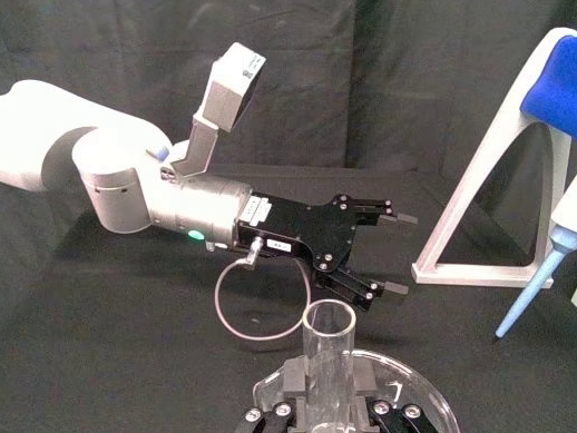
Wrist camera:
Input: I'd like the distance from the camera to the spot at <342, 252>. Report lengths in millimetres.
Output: Roughly 356 millimetres.
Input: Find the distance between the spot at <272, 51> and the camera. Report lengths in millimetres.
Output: The depth is 718 millimetres.
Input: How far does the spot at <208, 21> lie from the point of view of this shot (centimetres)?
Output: The spot at <208, 21> sits about 70.2 centimetres away.
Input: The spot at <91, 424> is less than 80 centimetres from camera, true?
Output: yes
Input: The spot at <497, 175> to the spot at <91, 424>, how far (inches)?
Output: Somewhere around 30.7 inches.
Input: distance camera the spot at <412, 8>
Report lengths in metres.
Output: It's about 0.703 metres away.
